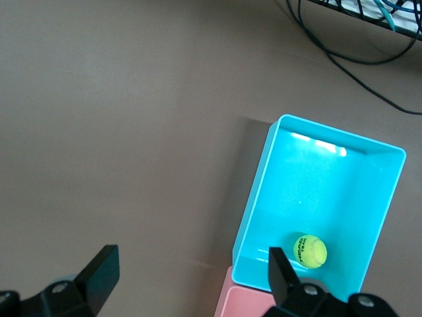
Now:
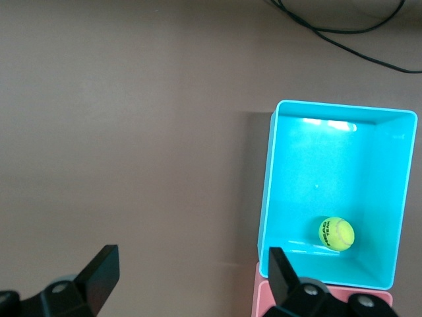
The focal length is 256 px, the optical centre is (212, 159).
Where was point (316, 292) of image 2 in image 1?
on the gripper
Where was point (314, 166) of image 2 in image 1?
[301, 183]
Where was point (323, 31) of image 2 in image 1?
[335, 55]
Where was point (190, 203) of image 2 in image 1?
[175, 197]
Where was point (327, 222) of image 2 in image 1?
[303, 239]
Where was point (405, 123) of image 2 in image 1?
[393, 158]
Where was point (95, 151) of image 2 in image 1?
[88, 127]
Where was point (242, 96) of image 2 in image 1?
[246, 102]
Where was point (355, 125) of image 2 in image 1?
[346, 151]
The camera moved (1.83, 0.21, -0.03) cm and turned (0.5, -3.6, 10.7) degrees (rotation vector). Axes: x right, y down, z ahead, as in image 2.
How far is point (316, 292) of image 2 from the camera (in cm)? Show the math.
In image 1: it moves with the camera, so can't triangulate
Estimated depth ≈ 10.2 cm
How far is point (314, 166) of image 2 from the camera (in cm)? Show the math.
In image 1: (301, 183)
Lens distortion: small
Without the rotation = (301, 183) rotated by (-0.5, 3.6, -10.7) degrees = (323, 167)
Disparity in x = 323 - 314 = 9 px, too small to triangulate
Estimated depth ≈ 53.7 cm
